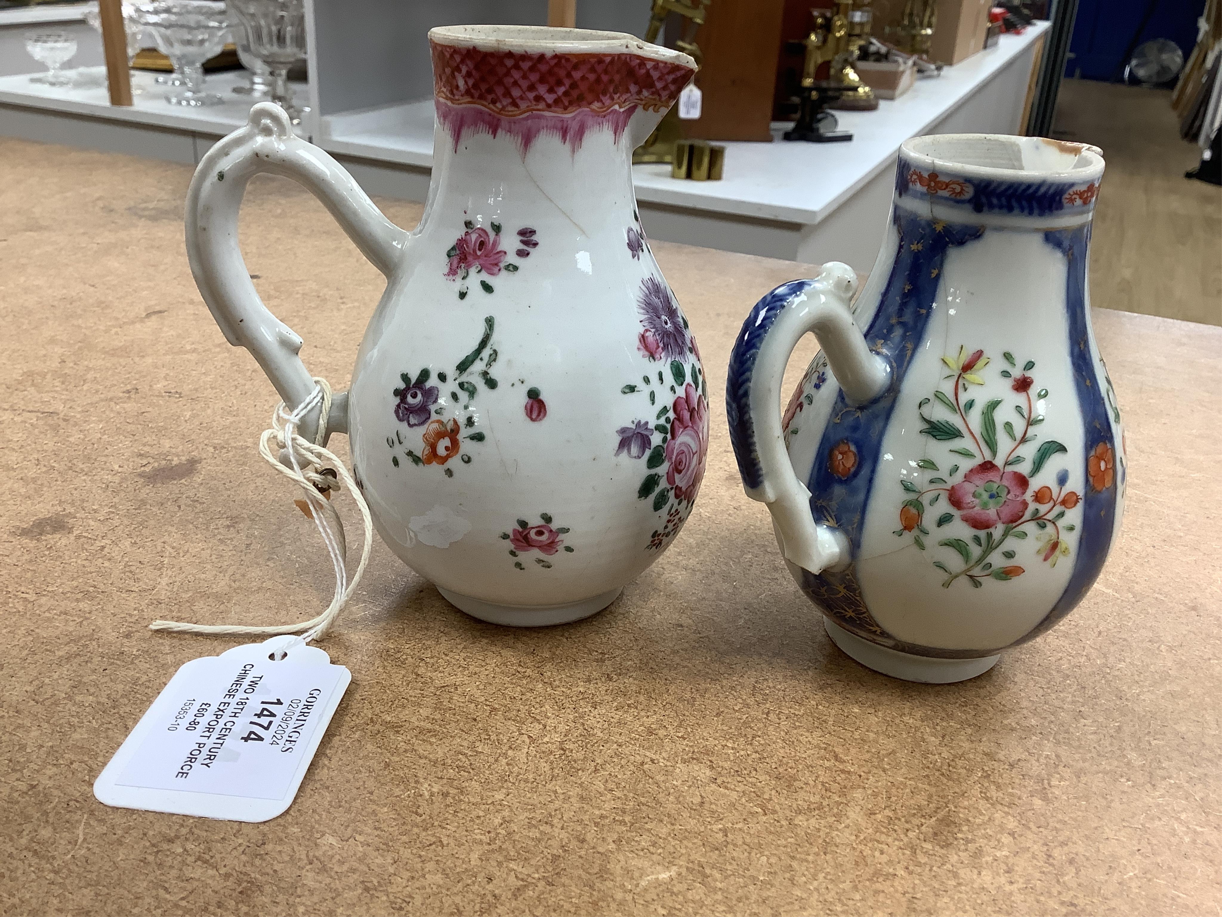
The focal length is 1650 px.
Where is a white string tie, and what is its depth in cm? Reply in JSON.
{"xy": [323, 514], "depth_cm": 38.0}
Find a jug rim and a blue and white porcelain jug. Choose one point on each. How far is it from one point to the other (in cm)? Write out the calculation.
Jug rim: at (554, 41), depth ≈ 35.5 cm
Blue and white porcelain jug: at (942, 413), depth ≈ 33.2 cm
Gap in the image plane ≈ 11.3 cm
Depth gap = 35.5 - 33.2 = 2.3 cm
Distance = sqrt(gap in the image plane^2 + depth gap^2) = sqrt(11.3^2 + 2.3^2) = 11.5 cm
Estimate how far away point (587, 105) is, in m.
0.34
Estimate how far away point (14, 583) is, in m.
0.39
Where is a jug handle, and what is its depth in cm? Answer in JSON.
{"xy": [227, 256], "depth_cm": 36.7}
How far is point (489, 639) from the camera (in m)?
0.38
